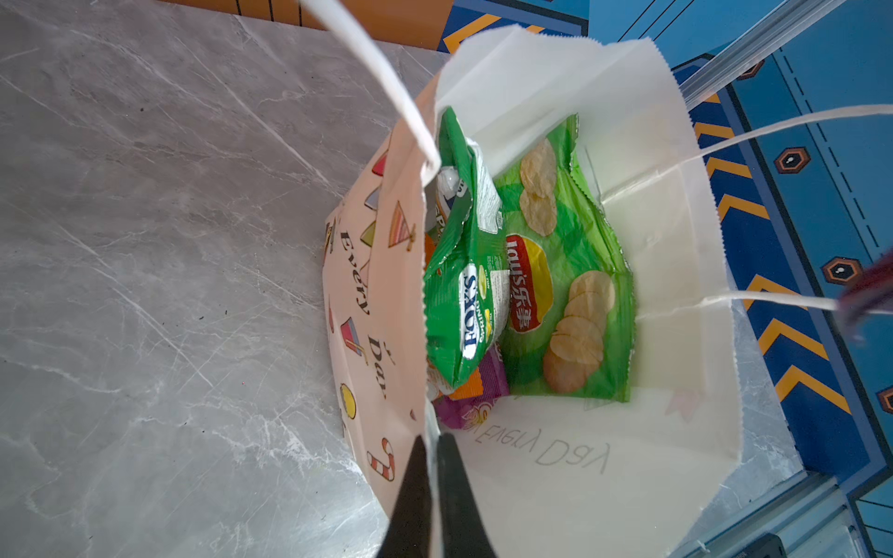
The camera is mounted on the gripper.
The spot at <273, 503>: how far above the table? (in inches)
It's 0.0 inches up.
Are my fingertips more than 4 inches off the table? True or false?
true
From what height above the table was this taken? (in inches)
The camera is at 13.9 inches.
